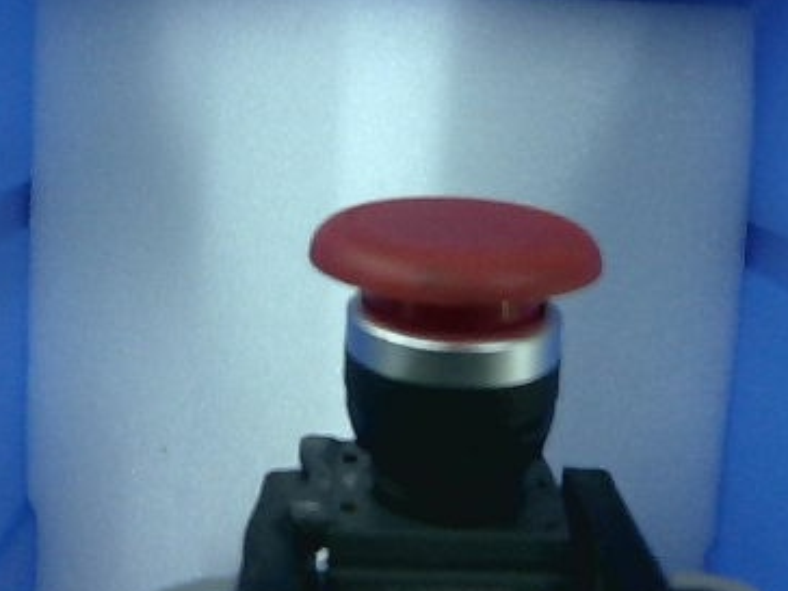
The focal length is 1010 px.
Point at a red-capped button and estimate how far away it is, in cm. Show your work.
Pixel: (447, 267)
Edge pixels: (319, 267), (600, 267)
Size in the image = 600 - 319 = 281 px
Real size ≈ 4.0 cm
Distance from the camera = focal length × real size / size in the image = 1010 × 4.0 / 281 = 14.4 cm
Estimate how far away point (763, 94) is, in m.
0.238
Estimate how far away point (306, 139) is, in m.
0.244
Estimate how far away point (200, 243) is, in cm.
24.6
